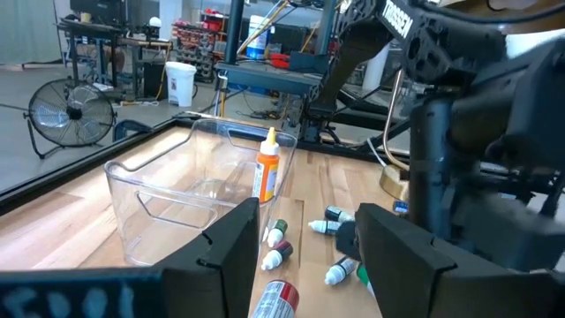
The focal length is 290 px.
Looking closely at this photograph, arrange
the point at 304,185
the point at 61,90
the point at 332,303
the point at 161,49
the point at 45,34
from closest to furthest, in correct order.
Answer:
the point at 332,303 → the point at 304,185 → the point at 61,90 → the point at 161,49 → the point at 45,34

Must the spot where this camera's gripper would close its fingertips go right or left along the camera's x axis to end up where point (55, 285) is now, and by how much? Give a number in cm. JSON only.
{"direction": "left", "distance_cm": 3.8}

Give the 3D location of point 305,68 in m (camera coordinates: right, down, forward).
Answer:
(0.059, -0.267, 0.816)

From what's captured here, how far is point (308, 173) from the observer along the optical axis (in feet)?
1.558

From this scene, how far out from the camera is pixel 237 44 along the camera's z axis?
75.0 cm

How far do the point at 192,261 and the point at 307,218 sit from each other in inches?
12.47

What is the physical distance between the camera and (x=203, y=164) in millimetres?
426

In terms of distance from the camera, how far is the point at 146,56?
2.083m

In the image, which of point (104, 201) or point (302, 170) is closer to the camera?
point (104, 201)

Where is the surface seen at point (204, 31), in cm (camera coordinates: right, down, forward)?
(-58.1, -93.7, 204.3)

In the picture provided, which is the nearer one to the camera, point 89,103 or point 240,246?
point 240,246

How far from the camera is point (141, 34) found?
6.776 feet

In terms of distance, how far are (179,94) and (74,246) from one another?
1981 millimetres

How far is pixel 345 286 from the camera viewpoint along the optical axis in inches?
10.68

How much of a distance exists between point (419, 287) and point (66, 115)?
1842 millimetres

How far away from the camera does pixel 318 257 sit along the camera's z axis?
298 mm

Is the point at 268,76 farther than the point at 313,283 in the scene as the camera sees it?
Yes

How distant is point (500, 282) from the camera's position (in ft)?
0.152

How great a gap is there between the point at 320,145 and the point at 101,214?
46.0 cm

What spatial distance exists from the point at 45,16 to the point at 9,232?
12.817ft

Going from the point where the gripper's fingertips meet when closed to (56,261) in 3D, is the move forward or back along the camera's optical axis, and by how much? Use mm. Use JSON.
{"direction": "forward", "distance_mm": 117}

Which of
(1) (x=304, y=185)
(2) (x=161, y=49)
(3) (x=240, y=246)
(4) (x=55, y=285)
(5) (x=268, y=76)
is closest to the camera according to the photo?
(4) (x=55, y=285)

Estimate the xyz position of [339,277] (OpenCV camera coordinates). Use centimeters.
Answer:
(5.2, 11.1, 27.3)

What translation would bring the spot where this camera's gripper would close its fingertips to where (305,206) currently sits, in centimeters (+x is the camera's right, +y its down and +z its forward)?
(1.6, 4.0, 27.3)

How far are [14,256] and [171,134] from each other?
30.2 centimetres

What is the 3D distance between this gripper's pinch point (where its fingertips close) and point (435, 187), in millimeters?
116

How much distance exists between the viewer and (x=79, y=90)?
144.1cm
